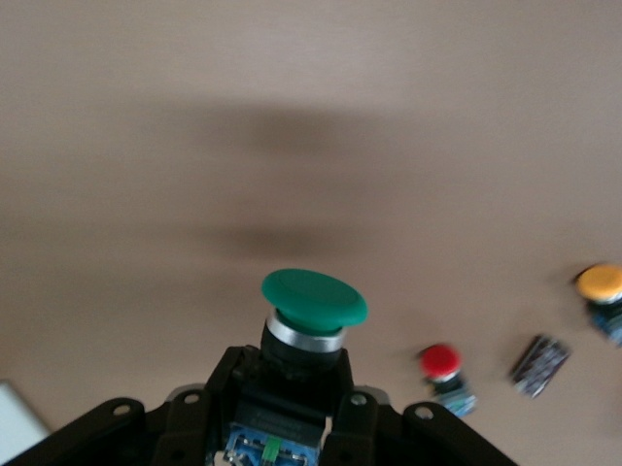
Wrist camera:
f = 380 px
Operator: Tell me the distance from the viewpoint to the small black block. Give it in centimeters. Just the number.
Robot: 38.2
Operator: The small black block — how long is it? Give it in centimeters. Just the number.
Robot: 6.6
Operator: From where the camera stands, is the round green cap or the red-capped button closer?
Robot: round green cap
